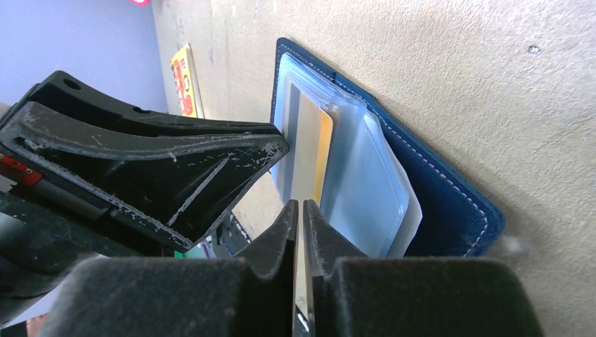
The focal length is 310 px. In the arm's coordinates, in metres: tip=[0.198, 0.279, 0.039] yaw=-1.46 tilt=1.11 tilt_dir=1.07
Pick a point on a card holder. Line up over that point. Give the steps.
Card holder: at (462, 225)
Going straight down, the gripper lands at: (335, 195)
Error right in the image ≈ 0.066 m
Error up in the image ≈ 0.013 m (measured in the arm's xy plane; from this camera angle, the point appears below the landing spot)
Image right, in the arm's axes = (cos(yaw), sin(yaw)) = (cos(-1.46), sin(-1.46)) = (0.111, -0.994)
Image up, in the arm's axes = (-sin(yaw), cos(yaw)) = (0.994, 0.111)
Move = error right × image right + error up × image up = 0.066 × (0.111, -0.994) + 0.013 × (0.994, 0.111) = (0.020, -0.064) m
Target = tip + move = (0.198, 0.279) + (0.020, -0.064) = (0.218, 0.215) m
Distance to move = √(0.020² + (-0.064)²) = 0.067 m
Already lined up (within 0.02 m)? 0.067 ≥ 0.02, so no
